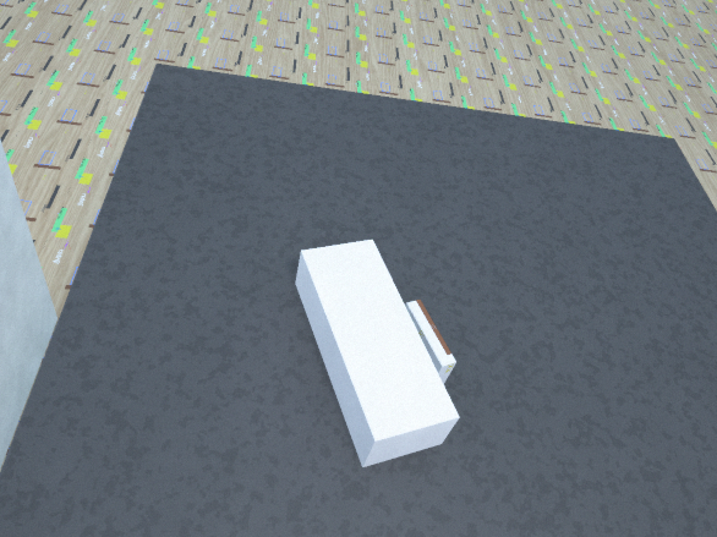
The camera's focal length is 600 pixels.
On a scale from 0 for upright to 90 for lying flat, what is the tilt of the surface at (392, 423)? 90 degrees.
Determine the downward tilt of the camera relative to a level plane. 49 degrees.
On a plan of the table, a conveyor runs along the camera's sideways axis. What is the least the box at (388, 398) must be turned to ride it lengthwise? 70 degrees.
